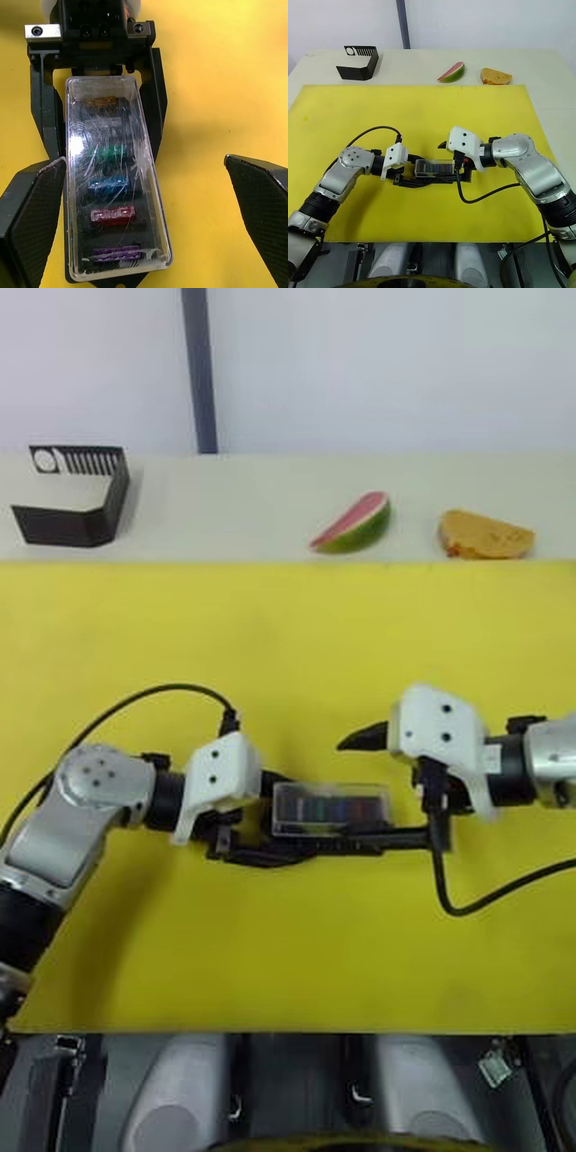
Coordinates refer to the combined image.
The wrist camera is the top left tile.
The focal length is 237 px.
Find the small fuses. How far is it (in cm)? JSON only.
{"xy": [111, 214], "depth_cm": 10.9}
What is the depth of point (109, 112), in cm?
13.2
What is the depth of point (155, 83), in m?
0.14
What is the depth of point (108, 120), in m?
0.13
